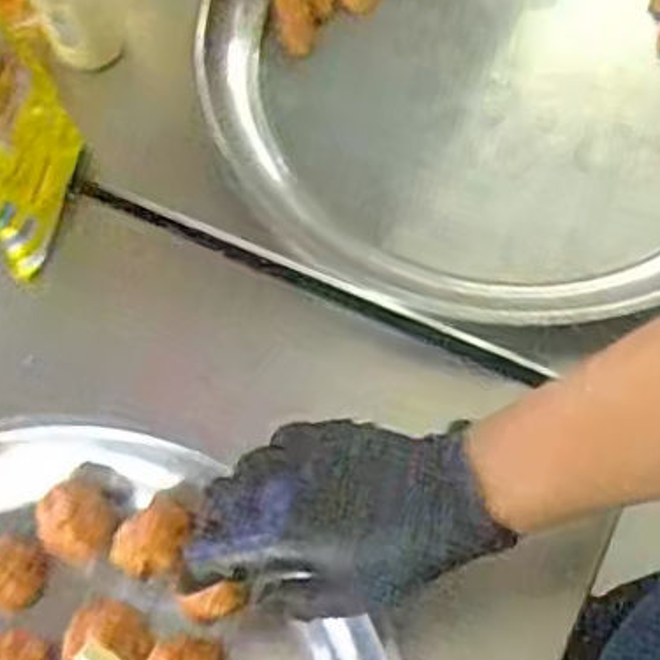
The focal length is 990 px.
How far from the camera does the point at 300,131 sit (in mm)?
669

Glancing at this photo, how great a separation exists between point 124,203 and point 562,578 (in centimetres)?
38.5

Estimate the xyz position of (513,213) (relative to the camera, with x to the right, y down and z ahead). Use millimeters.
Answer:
(124, -78, 657)

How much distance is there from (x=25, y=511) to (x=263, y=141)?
0.890ft

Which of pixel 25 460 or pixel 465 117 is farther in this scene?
pixel 465 117

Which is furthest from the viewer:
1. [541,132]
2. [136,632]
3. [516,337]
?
[541,132]

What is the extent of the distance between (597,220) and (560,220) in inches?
0.96

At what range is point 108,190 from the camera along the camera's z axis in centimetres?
69.0

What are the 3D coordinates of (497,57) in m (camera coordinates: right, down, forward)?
(0.123, -0.200, 0.716)

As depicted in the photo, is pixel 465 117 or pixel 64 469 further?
pixel 465 117

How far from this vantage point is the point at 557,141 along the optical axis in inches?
26.82

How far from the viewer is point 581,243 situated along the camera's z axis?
631 millimetres

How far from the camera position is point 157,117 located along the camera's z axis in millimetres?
764

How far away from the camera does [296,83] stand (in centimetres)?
69.1

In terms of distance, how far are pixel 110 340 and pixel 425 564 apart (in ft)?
1.105

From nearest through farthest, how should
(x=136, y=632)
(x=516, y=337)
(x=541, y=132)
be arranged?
(x=136, y=632)
(x=516, y=337)
(x=541, y=132)

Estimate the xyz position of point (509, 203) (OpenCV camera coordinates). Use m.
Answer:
(0.122, -0.086, 0.662)

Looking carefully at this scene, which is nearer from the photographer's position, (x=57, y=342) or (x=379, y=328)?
(x=379, y=328)

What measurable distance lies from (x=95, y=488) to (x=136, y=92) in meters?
0.318

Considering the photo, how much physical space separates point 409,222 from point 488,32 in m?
0.181

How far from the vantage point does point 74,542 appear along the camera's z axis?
556 millimetres

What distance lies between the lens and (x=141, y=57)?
2.461ft

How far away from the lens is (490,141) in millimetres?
686
